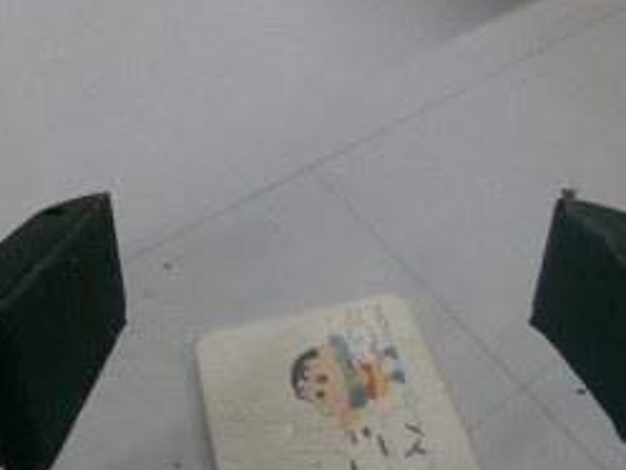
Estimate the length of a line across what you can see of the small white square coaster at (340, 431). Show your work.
Physical span ≈ 5.9 cm
Opposite edges: (214, 459), (453, 408)
Span in the image = √((453 - 214)² + (459 - 408)²) = 244 px
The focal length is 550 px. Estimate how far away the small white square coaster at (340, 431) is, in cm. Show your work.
Depth = focal length × physical span / span in the image = 550 × 5.9 / 244 = 13.3 cm
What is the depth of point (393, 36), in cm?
22.1
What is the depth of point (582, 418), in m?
0.138
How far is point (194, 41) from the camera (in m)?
0.217
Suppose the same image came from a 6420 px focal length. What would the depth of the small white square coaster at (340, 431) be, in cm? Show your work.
Depth = focal length × physical span / span in the image = 6420 × 5.9 / 244 = 155.2 cm
